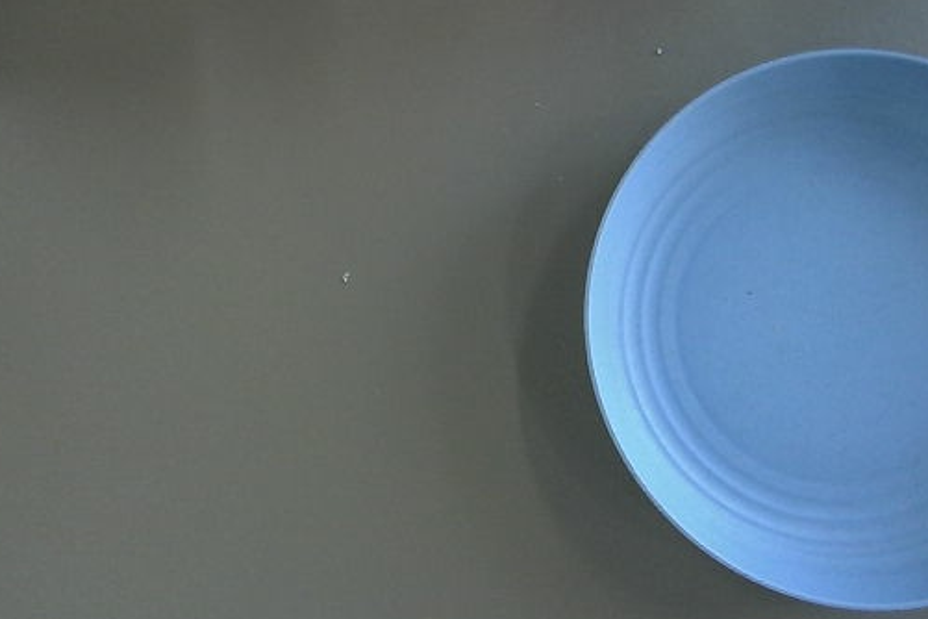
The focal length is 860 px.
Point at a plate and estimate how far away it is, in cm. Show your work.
Pixel: (804, 328)
Opposite edges: (781, 60), (781, 592)
Apparent size = 592 - 60 = 532 px
Physical size: about 21.5 cm
Depth = focal length * physical size / apparent size = 860 * 21.5 / 532 = 34.8 cm
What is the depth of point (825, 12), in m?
0.387
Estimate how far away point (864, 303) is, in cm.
36.8
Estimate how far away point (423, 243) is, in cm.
37.7
